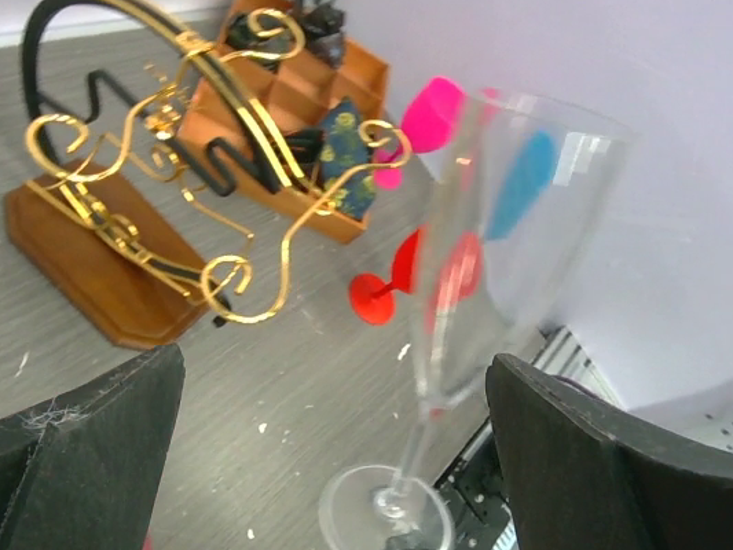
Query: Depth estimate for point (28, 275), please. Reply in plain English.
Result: Roughly 500 millimetres.
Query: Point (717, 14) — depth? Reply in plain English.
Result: Approximately 671 millimetres.
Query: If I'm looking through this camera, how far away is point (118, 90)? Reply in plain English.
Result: Roughly 408 millimetres.
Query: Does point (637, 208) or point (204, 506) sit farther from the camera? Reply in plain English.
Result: Point (637, 208) is the more distant one.
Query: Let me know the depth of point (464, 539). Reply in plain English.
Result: Close to 658 millimetres.
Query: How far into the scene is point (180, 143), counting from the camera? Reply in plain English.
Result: About 417 millimetres from the camera.
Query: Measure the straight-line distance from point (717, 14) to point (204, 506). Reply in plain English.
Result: 806 millimetres
